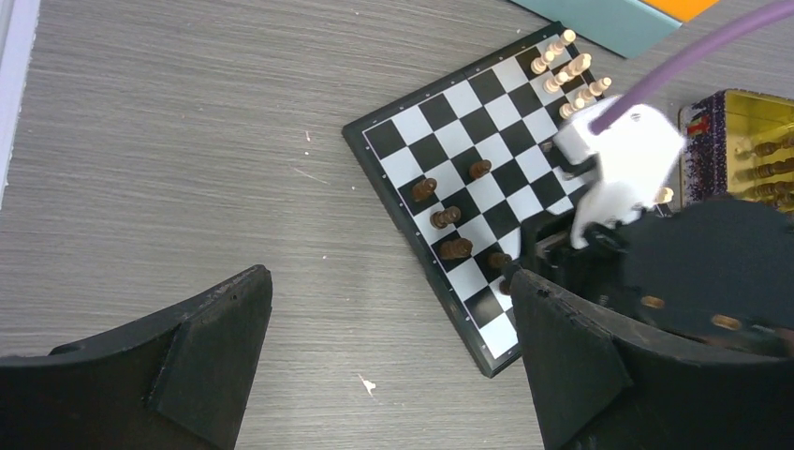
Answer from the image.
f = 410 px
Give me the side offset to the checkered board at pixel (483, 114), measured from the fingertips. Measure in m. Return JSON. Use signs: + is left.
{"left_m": -0.093}
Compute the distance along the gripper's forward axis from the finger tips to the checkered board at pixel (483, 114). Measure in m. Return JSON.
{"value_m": 0.277}
